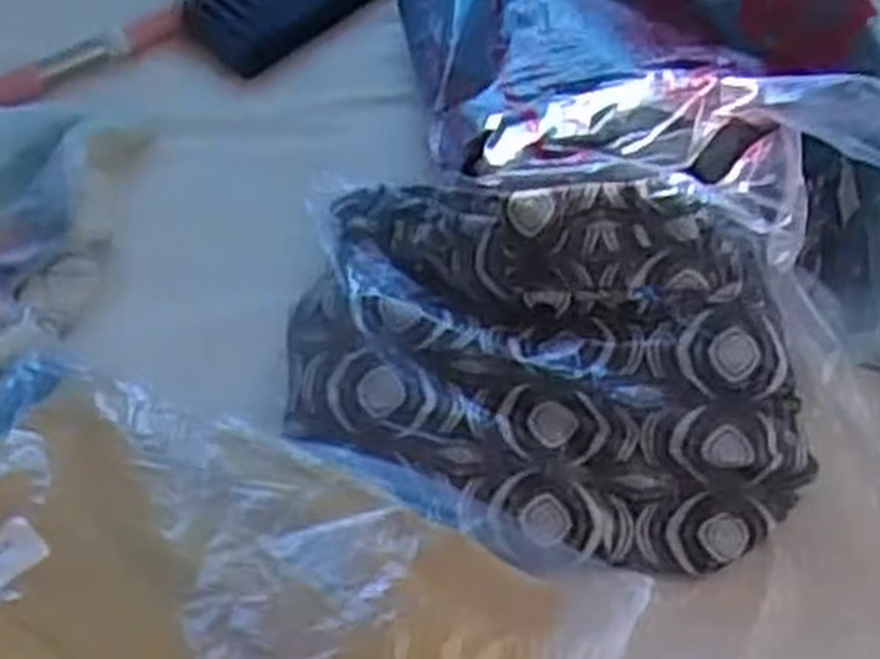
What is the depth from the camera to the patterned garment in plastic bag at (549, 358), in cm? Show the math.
Opposite edges: (286, 406), (801, 406)
Real span parallel to the image plane ≈ 28.3 cm
Span in pixels = 801 − 286 = 515 px
Focal length ≈ 1100 px
Depth = focal length × real span / span in pixels = 1100 × 28.3 / 515 = 60.4 cm
